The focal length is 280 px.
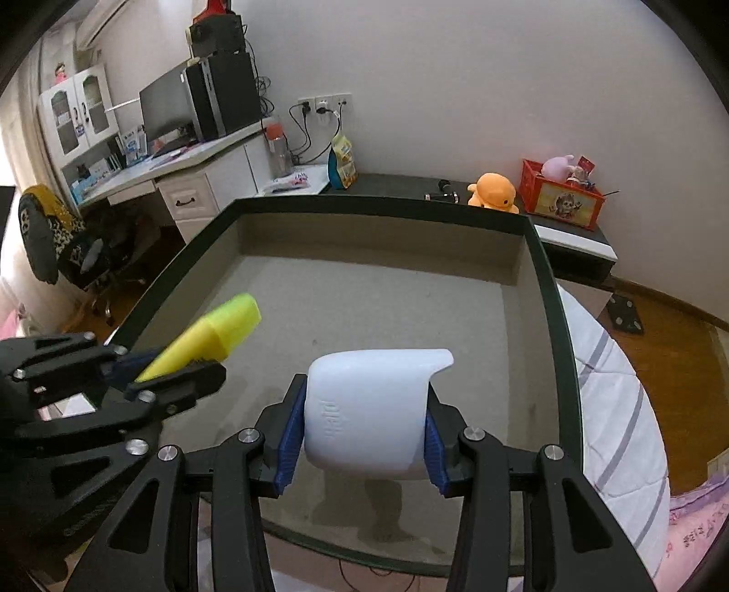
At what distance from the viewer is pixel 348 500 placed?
4.86 inches

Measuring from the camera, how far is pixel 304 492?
0.127 meters

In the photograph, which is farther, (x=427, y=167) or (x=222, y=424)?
(x=427, y=167)

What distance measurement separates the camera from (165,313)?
0.188 metres

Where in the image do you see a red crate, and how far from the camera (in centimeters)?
[565,201], 77.0 centimeters

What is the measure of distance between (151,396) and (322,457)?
0.235 ft

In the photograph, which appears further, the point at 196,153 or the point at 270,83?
the point at 270,83

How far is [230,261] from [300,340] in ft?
0.425

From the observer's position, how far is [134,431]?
0.072m

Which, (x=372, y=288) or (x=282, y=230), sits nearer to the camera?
(x=372, y=288)

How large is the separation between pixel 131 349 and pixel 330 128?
1200 mm

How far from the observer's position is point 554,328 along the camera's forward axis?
0.128 m

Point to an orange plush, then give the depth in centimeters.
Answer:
[495,189], 79.1 centimeters

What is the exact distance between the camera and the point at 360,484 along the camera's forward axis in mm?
129

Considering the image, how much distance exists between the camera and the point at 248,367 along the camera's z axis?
18.4cm

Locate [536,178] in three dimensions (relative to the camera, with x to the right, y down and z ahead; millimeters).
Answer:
(630, -472, 766)

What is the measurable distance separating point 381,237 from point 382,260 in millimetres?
20

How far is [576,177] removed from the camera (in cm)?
77.5

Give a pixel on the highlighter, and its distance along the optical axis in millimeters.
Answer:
(210, 333), 124 millimeters

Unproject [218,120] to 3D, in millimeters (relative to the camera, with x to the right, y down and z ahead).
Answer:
(-533, -733, 792)
